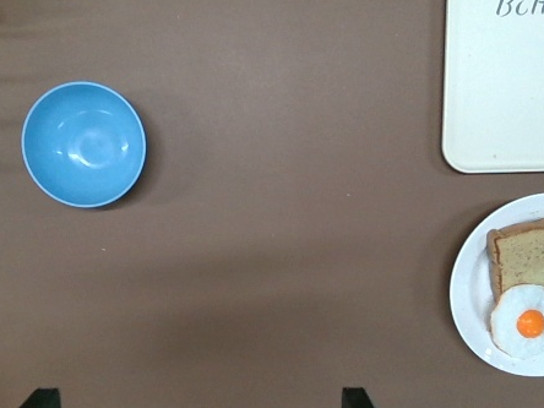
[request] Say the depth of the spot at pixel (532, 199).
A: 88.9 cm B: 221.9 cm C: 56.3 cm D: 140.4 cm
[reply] C
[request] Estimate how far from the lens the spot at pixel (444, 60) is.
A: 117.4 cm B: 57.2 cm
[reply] B
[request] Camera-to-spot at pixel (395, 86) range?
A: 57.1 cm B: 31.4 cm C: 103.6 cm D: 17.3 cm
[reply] A
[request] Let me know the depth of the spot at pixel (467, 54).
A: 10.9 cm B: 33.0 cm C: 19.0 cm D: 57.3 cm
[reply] D
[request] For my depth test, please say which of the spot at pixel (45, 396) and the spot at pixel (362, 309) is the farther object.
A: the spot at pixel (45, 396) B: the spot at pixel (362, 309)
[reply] B
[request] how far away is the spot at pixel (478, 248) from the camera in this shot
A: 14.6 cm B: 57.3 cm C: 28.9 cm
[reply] B
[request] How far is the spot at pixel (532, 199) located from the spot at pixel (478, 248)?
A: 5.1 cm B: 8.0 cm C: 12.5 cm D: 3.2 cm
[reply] B
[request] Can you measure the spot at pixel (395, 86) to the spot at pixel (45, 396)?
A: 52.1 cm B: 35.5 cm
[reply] A
